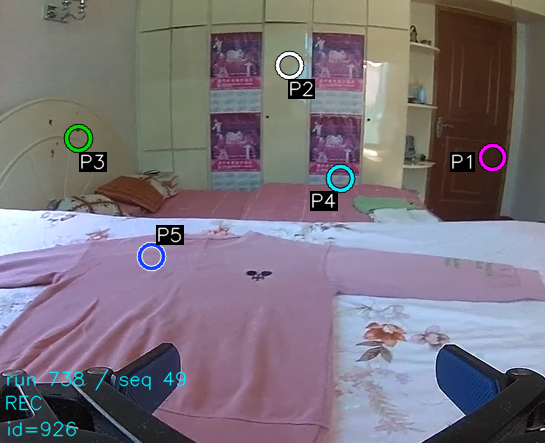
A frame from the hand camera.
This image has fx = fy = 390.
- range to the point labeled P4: 2.74 m
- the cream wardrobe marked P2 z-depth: 2.54 m
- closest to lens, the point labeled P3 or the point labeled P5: the point labeled P5
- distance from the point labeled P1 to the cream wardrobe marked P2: 1.91 m
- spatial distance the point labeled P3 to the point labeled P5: 1.62 m
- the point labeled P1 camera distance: 2.99 m
